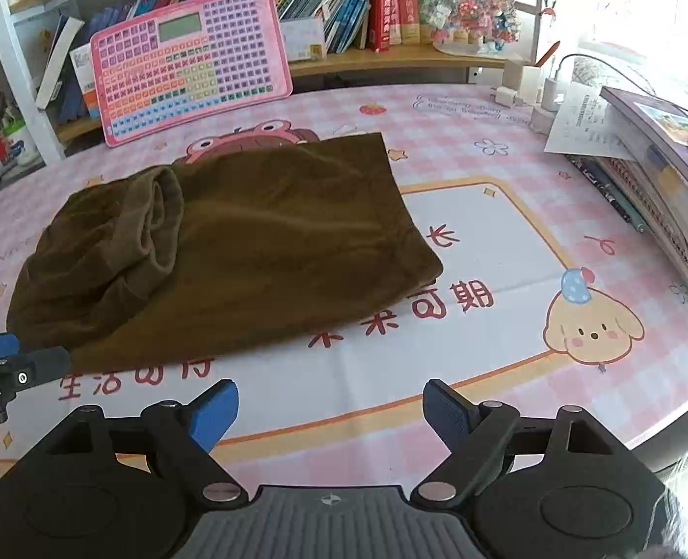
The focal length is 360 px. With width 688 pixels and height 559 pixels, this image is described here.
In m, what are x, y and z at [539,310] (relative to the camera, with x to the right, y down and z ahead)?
(0.142, 0.021, 0.239)

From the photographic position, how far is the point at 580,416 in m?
0.076

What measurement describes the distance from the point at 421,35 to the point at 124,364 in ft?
2.481

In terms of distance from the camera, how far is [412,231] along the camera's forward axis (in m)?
0.252

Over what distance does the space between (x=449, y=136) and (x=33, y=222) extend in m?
0.565

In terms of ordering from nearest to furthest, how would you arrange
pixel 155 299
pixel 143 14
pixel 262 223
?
pixel 155 299 < pixel 262 223 < pixel 143 14

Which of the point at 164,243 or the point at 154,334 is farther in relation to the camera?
the point at 164,243

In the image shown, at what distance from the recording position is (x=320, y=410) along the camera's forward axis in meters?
0.200

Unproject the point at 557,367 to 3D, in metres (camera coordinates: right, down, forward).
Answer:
(0.142, 0.056, 0.208)

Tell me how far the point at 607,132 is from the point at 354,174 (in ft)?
1.017

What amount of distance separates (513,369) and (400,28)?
2.213 ft

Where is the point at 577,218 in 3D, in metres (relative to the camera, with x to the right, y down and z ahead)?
(0.232, -0.063, 0.309)

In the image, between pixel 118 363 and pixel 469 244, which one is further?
pixel 469 244

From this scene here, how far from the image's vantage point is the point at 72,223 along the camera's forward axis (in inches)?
9.71

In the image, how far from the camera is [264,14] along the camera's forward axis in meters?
0.463

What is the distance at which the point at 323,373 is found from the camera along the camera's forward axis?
216mm

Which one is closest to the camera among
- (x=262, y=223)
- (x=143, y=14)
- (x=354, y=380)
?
(x=354, y=380)

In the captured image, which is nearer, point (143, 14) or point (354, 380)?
point (354, 380)

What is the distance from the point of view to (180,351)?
220 mm

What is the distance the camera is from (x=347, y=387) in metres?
0.209

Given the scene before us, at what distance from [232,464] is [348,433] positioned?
0.067 metres

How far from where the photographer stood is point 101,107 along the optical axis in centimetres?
44.6

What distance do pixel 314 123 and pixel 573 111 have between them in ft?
1.134
